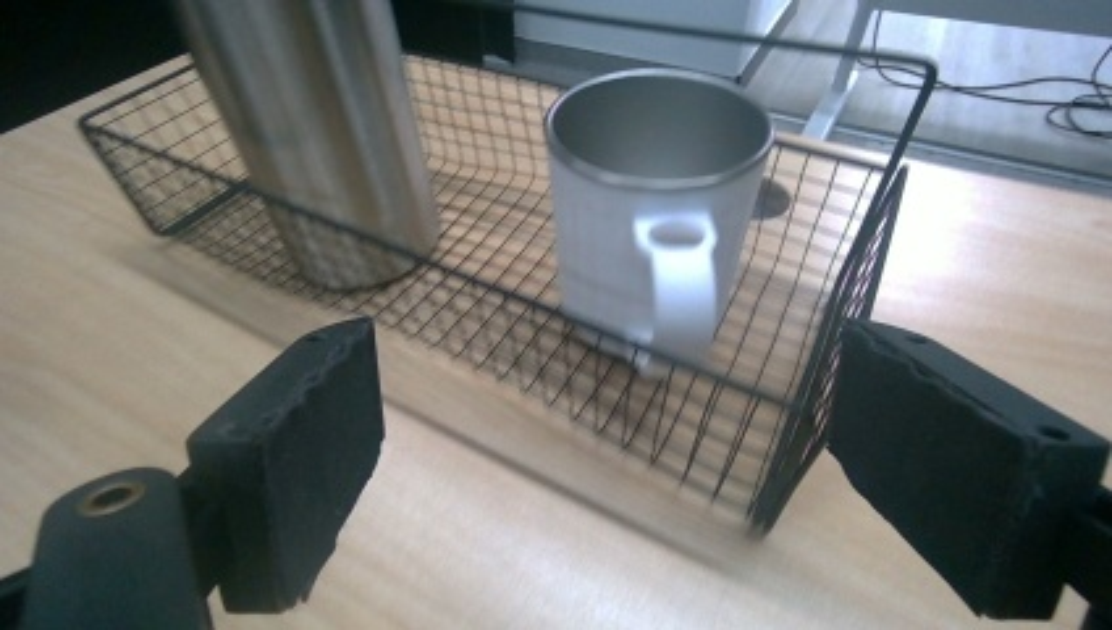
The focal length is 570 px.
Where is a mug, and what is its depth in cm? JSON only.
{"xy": [659, 135], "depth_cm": 26.3}
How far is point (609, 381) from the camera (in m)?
0.261
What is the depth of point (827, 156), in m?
0.251
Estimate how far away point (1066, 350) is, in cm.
26.2
